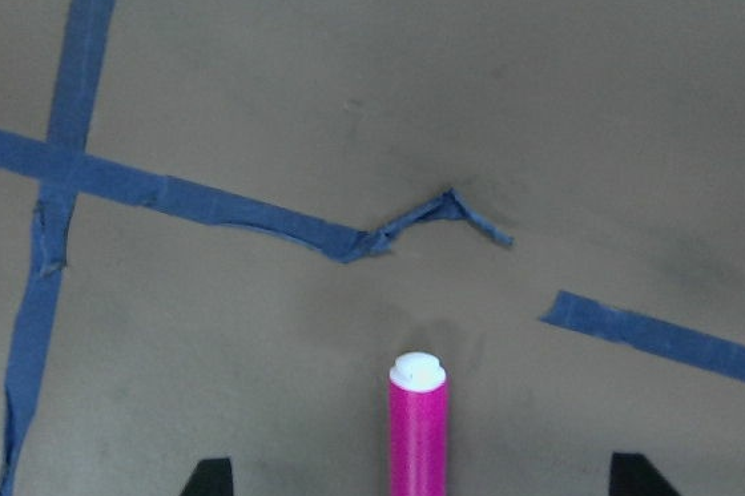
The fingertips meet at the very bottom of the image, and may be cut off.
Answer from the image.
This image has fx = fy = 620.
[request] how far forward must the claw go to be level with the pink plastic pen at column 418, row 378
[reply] 0.7 centimeters
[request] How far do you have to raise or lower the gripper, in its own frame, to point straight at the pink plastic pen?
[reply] Up 2.4 centimeters
